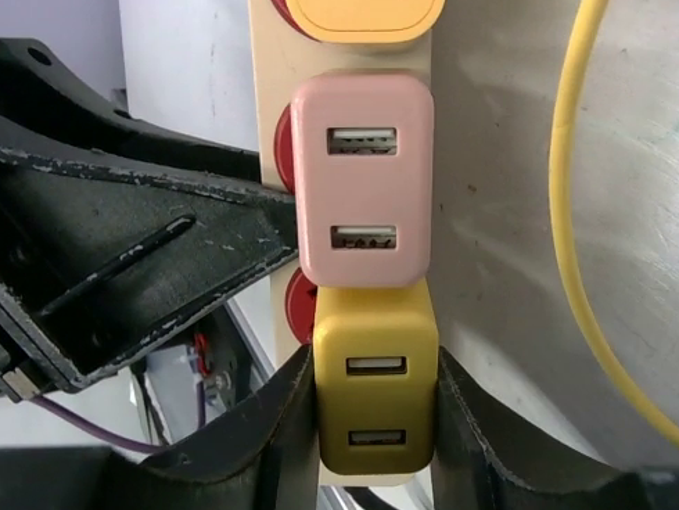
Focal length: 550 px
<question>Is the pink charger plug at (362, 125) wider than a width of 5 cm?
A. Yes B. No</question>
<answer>B. No</answer>
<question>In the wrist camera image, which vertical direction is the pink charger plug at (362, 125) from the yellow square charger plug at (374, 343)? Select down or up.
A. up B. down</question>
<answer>A. up</answer>
